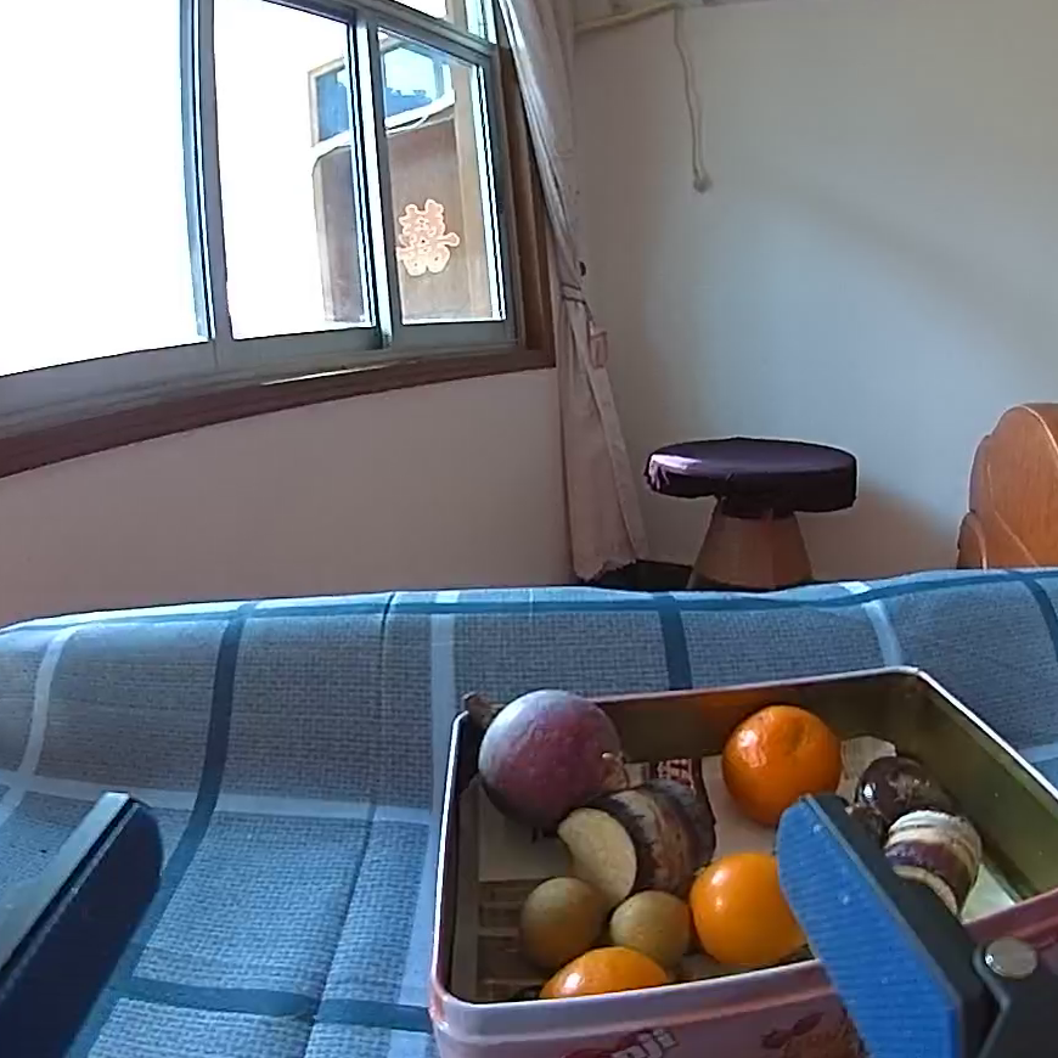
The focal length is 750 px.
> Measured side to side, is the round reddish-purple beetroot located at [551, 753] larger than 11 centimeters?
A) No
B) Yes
A
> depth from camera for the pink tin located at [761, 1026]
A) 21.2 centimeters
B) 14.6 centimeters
B
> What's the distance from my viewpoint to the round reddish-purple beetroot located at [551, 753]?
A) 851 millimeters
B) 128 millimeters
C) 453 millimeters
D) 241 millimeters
D
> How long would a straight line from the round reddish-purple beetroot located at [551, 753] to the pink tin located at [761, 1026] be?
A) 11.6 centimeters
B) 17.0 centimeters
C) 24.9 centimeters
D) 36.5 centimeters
A
